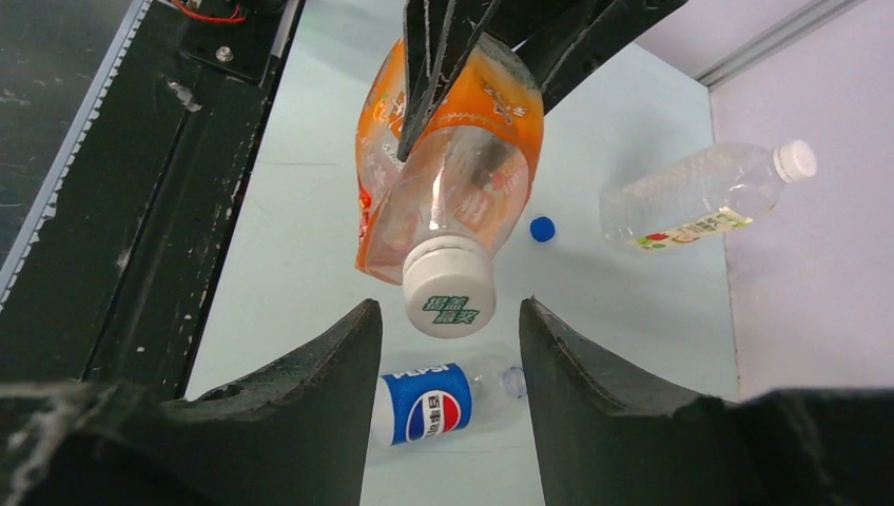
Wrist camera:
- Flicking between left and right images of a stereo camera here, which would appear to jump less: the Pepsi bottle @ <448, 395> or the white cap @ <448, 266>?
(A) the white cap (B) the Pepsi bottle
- B
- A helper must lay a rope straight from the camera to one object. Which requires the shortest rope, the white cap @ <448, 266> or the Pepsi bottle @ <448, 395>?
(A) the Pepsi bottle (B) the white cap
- B
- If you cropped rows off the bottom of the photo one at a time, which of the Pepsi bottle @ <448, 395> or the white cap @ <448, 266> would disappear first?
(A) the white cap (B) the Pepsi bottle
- B
